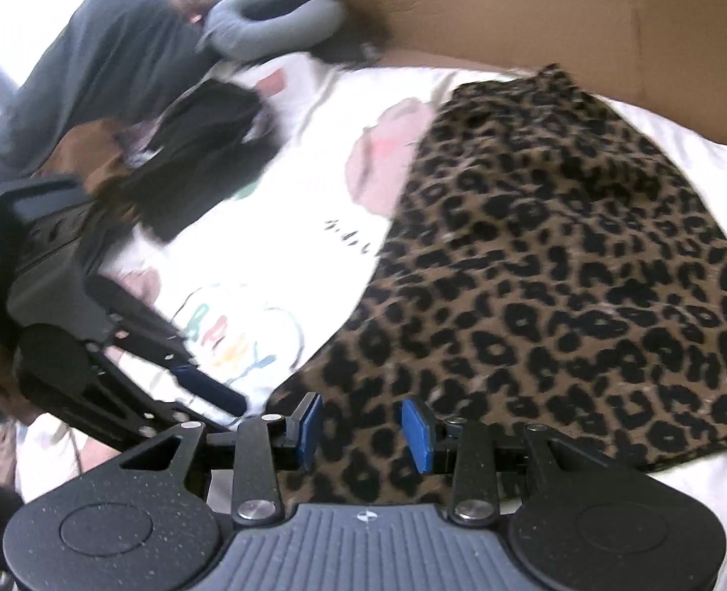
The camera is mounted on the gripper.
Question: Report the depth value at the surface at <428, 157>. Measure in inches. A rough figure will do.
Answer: 13 in

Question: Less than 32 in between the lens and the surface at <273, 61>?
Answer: yes

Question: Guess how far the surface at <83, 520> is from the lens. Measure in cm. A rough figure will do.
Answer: 4 cm

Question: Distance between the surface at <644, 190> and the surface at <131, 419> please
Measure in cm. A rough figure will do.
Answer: 40 cm

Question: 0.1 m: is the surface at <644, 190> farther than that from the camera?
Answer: yes

